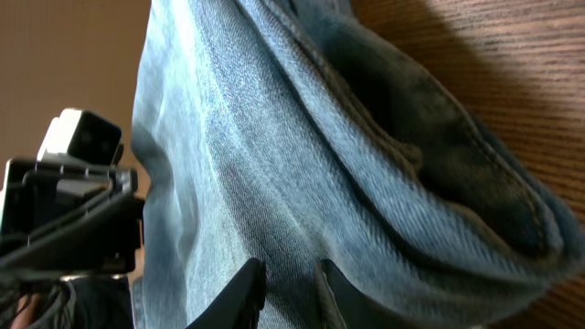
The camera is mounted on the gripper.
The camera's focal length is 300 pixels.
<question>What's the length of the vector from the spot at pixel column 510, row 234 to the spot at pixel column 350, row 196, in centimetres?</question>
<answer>4.2cm</answer>
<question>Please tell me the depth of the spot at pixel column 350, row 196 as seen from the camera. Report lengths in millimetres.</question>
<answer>90mm</answer>
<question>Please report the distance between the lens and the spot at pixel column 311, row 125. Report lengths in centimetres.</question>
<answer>9.7cm</answer>
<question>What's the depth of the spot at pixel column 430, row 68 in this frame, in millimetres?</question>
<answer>102mm</answer>
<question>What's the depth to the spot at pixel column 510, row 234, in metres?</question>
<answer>0.076m</answer>
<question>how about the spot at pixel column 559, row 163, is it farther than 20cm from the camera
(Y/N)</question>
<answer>N</answer>
